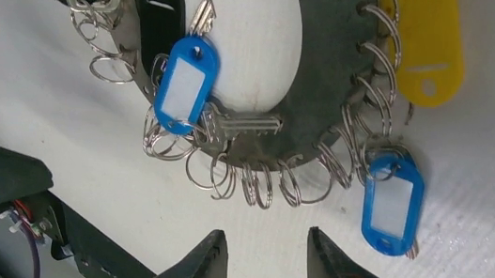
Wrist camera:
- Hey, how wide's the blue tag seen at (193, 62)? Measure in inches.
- approx. 0.9 inches
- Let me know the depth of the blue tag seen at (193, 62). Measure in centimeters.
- approx. 17.5 centimeters
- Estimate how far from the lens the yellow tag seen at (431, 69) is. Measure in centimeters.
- approx. 12.0 centimeters
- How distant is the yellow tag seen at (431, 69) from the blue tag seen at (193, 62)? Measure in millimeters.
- approx. 99 millimeters
